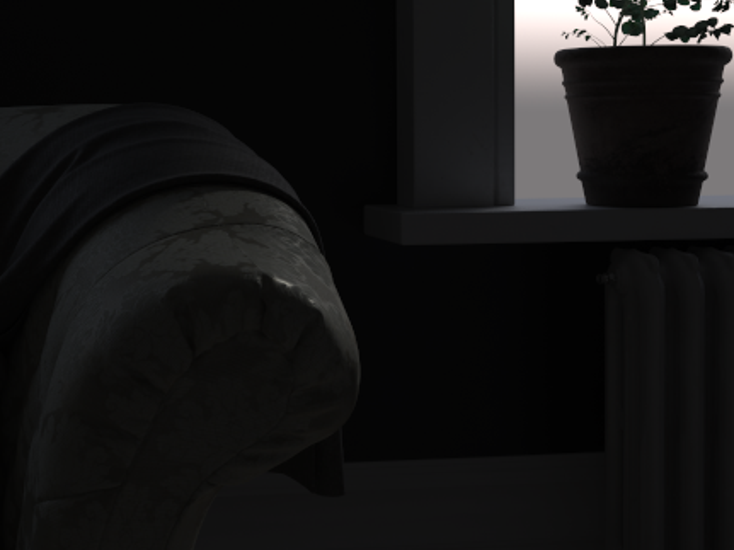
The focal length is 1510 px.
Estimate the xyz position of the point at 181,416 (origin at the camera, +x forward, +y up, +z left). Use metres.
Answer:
(1.67, -0.16, 0.21)

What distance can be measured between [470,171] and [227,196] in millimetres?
1448

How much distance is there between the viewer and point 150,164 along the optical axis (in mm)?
2065

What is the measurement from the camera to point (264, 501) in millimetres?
3426

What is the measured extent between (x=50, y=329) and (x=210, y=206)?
0.27 m

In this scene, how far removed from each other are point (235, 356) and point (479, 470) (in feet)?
6.41

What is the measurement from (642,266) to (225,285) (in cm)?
175

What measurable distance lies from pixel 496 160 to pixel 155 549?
189cm

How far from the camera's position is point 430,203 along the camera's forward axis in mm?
3334

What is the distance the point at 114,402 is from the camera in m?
1.66

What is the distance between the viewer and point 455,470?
11.6 ft

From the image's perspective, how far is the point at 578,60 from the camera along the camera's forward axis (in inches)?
130

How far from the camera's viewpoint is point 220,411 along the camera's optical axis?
1680 mm

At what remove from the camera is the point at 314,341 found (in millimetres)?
1677

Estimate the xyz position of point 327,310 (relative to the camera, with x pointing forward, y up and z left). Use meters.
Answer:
(1.72, -0.04, 0.05)

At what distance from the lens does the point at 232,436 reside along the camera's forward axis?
1688 mm

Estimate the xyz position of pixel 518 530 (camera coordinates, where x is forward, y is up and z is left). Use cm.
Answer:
(359, -58, -34)

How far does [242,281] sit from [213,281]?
33 millimetres
